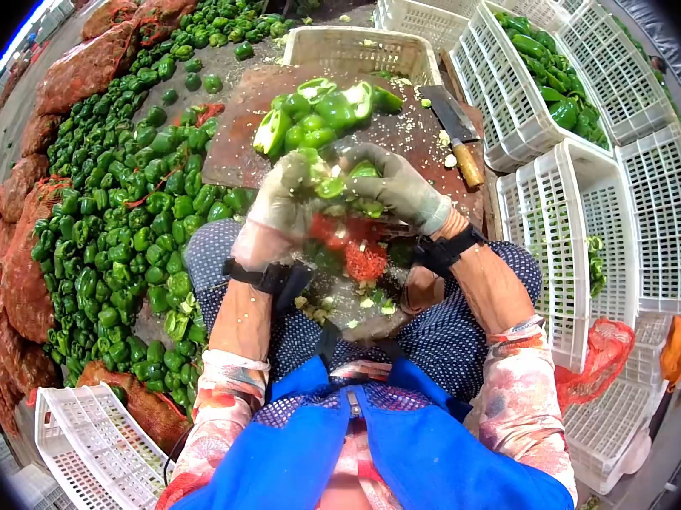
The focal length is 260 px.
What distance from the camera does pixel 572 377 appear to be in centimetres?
33.6

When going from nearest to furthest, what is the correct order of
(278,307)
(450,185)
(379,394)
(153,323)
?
(379,394) < (278,307) < (450,185) < (153,323)

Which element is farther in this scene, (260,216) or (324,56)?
(324,56)

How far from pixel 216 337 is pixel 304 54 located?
74.5cm

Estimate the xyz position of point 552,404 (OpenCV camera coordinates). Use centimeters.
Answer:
(21.2, 14.8, 16.3)

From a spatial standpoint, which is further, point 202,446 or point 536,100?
point 536,100

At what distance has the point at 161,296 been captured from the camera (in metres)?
0.63

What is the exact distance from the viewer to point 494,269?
0.870 feet

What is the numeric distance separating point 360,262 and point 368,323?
1.083ft

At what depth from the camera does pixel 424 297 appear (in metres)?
0.60

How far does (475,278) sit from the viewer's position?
0.28 metres

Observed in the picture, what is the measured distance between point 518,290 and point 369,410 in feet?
0.69

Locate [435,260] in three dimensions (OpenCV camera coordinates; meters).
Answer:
(0.119, 0.007, 0.315)

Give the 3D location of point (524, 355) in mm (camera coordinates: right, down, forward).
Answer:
(201, 109, 219)

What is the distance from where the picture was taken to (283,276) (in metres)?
0.32

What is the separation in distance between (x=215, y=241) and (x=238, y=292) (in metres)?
0.08

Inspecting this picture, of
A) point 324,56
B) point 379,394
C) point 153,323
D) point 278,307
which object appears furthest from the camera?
point 153,323

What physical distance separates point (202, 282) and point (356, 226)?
25.1 cm

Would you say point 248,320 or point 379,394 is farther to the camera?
point 248,320

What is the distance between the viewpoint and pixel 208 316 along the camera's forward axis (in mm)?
323

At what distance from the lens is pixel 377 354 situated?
0.38 metres

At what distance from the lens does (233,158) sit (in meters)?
0.42

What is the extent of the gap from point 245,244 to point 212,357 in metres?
0.15
